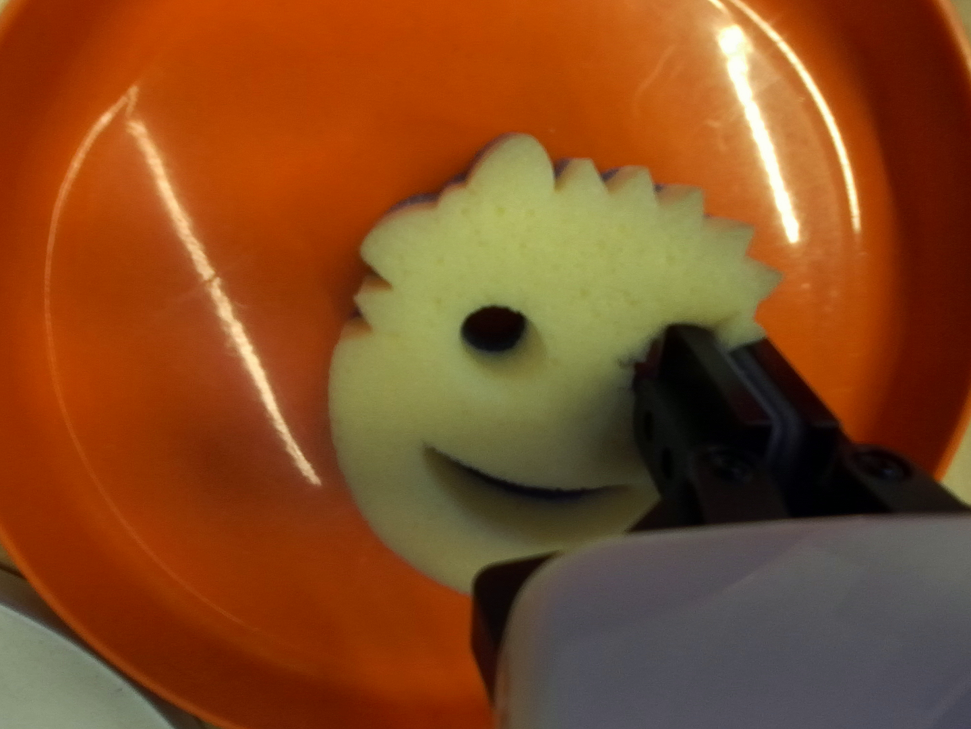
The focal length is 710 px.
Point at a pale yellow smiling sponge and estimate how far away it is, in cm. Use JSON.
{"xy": [483, 439], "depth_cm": 16.1}
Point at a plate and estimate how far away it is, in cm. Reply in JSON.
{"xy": [191, 140], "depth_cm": 17.3}
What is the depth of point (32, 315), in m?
0.186
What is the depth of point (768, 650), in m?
0.065
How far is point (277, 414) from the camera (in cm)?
19.9
